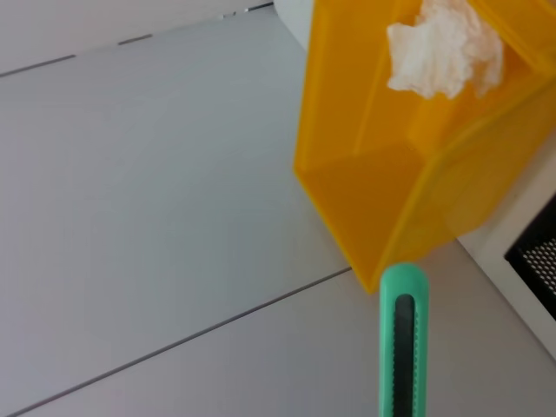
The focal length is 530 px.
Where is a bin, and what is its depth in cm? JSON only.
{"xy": [402, 171], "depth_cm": 48.5}
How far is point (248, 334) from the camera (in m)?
0.45
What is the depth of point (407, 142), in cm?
50.2
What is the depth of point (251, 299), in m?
0.47
